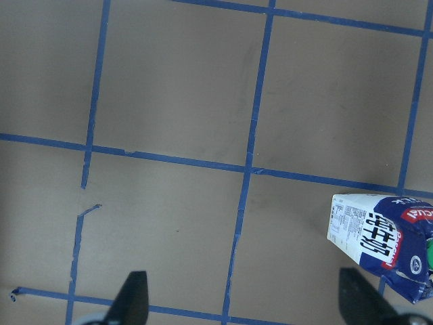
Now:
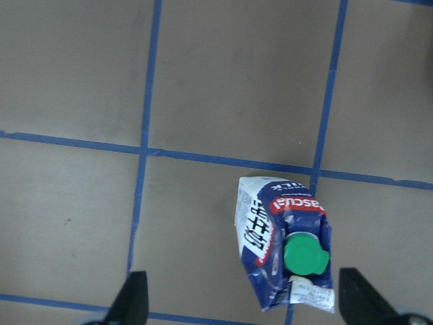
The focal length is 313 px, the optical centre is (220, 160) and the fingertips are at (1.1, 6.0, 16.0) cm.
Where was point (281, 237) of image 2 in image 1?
[421, 242]
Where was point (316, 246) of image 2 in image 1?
out of view
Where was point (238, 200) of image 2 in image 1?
[336, 215]
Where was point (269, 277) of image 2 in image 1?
[409, 276]
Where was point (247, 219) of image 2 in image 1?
[363, 229]
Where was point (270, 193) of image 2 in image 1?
[394, 206]
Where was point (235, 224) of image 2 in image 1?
[333, 236]
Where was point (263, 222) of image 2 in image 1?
[385, 232]
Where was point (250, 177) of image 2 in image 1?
[347, 194]
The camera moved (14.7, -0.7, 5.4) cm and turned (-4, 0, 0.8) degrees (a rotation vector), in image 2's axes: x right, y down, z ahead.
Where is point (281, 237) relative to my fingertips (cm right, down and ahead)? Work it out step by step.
Same point in image 1: (421, 242)
Lens distortion: small
With the camera's turn undone = (421, 242) rotated by (4, 0, -0.8) degrees = (419, 216)
Shift in x = 419 − 281 = 138 px
Pixels from centre = 419 − 220 = 199 px
Depth = (focal length × move right − pixels from centre × move ahead) / shift = (313 × 14.7 − 199 × 5.4) / 138 = (4601.1 − 1074.6) / 138 = 3526.5 / 138 = 25.6 cm
Right of the camera = (x − centre x) × depth / focal length = (281 − 220) × 25.6 / 313 = 5.0 cm
Down from the camera = (y − centre y) × depth / focal length = (237 − 160) × 25.6 / 313 = 6.3 cm
Offset = (right, down, depth) − fingertips = (5.0, 6.3, 25.6) − (1.1, 6.0, 16.0) = (3.9, 0.3, 9.6) cm
If I closed now, would that point be between the fingertips? no
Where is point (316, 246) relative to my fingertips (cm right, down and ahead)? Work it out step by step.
Same point in image 1: out of view, so can't triangulate
Depth by eye ≈ 24.5 cm
Right of the camera = (x − centre x) × depth / focal length = (316 − 220) × 24.5 / 313 = 7.5 cm
Down from the camera = (y − centre y) × depth / focal length = (246 − 160) × 24.5 / 313 = 6.7 cm
Offset = (right, down, depth) − fingertips = (7.5, 6.7, 24.5) − (1.1, 6.0, 16.0) = (6.4, 0.7, 8.5) cm
If I closed now, would that point be between the fingertips? no
